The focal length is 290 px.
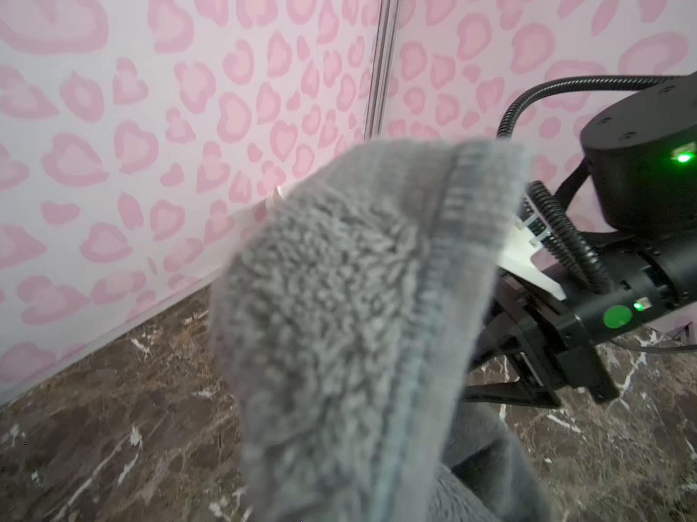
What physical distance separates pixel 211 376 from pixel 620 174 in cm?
45.8

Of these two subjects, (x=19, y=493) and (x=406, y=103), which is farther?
(x=406, y=103)

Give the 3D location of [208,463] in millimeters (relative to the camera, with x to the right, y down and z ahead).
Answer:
(-163, 219, 328)

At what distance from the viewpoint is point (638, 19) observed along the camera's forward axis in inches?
18.88

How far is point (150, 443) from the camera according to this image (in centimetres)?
33.4

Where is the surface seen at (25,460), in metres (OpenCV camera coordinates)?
(-0.367, 0.212, 0.303)

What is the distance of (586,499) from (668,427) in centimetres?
18.7

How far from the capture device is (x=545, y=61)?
55.6 centimetres

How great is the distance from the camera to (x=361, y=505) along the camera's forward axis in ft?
0.193

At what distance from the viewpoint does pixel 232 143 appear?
493 mm

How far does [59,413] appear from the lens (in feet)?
1.120

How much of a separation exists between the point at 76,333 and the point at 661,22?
973 millimetres

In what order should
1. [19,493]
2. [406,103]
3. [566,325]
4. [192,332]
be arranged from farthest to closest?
[406,103] > [192,332] > [19,493] > [566,325]

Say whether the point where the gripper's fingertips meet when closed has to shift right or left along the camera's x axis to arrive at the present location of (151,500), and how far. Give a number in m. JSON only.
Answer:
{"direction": "left", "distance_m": 0.202}

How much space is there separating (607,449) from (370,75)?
0.764m

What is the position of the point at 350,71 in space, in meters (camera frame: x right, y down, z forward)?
(0.000, -0.391, 0.645)

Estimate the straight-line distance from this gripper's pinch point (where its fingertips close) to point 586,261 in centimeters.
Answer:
17.0

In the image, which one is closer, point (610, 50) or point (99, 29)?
point (99, 29)

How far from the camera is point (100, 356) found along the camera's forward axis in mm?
400

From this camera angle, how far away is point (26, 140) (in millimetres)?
292

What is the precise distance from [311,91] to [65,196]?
443 mm

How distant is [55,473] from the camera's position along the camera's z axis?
0.300m

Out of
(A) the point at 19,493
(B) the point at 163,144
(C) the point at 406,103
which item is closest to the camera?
(A) the point at 19,493

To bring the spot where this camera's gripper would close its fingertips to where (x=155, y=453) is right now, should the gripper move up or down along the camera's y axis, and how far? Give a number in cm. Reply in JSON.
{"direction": "down", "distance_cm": 16.1}

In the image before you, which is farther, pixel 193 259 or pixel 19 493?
pixel 193 259

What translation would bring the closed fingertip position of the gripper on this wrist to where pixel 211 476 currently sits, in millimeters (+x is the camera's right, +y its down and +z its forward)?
(-148, 177, 225)

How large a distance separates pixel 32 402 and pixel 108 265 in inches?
7.24
